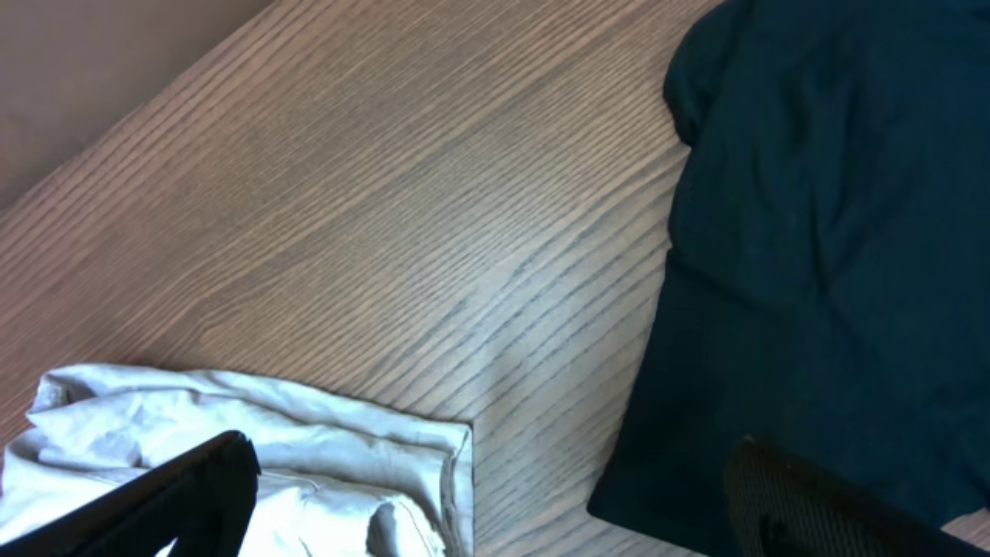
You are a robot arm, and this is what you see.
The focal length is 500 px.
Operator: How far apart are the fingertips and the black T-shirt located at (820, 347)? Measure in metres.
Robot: About 0.239 m
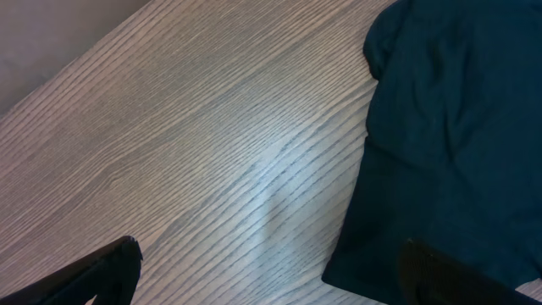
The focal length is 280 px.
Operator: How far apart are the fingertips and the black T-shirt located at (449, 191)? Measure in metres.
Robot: About 0.239 m
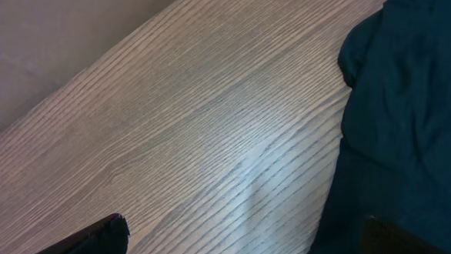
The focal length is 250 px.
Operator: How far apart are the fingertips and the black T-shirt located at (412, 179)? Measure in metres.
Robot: About 0.244 m
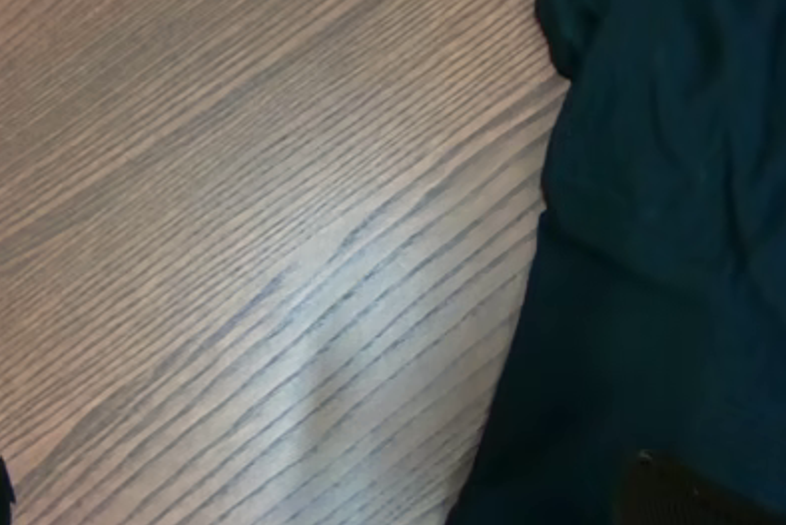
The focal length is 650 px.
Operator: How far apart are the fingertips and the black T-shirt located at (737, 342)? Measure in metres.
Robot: About 0.239 m
